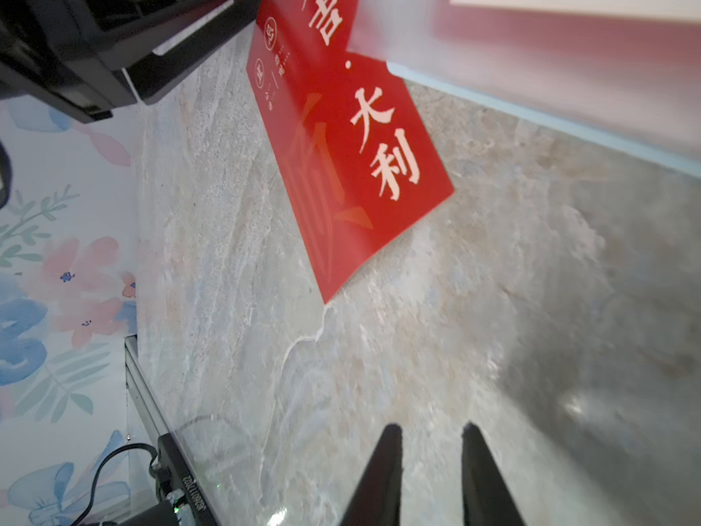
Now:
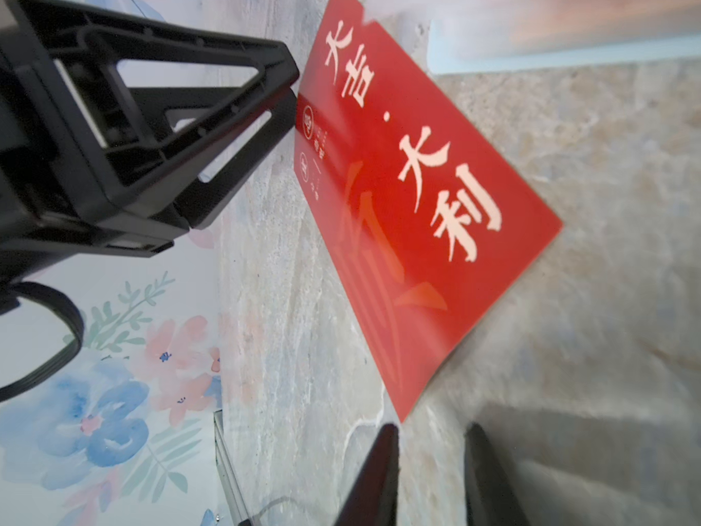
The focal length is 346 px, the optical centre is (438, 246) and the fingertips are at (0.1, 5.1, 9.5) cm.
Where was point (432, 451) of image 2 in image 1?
[361, 355]
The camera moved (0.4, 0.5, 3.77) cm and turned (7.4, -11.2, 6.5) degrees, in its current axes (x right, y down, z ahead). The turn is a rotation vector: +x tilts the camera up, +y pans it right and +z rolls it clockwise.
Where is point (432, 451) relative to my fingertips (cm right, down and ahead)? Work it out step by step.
Same point in image 1: (361, 355)
Lens distortion: small, but non-square pixels can throw off triangulation
Estimated depth ≈ 11.5 cm
Right of the camera ≈ -0.2 cm
Down from the camera ≈ 6.4 cm
Offset = (right, down, depth) − fingertips = (-0.2, 6.4, 11.5) − (0.1, 5.1, 9.5) = (-0.3, 1.3, 2.0) cm
Is that point where the fingertips would close? no
